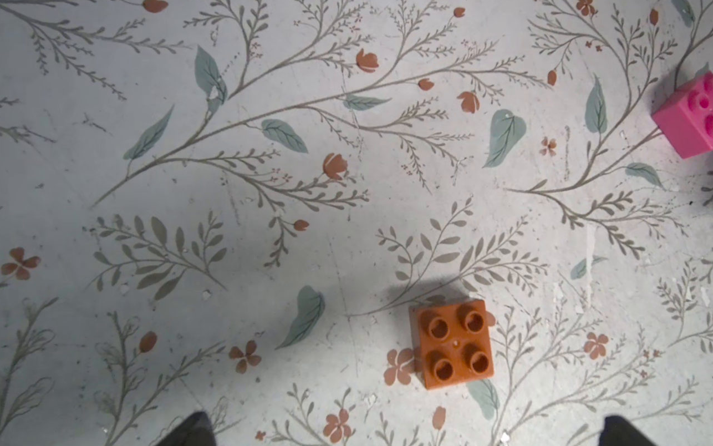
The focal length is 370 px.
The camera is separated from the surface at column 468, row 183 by 18 cm.
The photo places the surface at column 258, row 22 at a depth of 19 cm.
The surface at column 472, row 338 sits 16 cm from the camera.
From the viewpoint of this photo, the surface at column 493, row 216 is 18 cm away.
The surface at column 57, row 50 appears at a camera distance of 18 cm.
